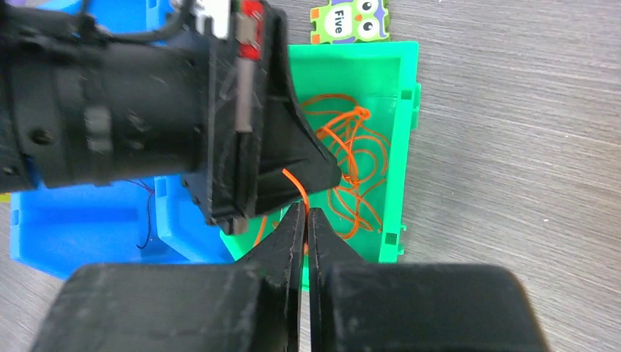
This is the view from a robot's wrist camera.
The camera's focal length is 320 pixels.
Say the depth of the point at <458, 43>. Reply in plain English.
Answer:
Its depth is about 0.264 meters.
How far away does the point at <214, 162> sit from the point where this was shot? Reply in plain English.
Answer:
0.125 meters from the camera.
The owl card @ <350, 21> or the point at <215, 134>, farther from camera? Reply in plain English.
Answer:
The owl card @ <350, 21>, it's more distant.
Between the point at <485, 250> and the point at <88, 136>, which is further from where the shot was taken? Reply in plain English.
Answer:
Probably the point at <485, 250>.
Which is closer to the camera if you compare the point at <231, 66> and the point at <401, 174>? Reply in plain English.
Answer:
It looks like the point at <231, 66> is nearer.
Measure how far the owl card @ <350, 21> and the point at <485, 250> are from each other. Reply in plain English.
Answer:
Around 0.219 meters.
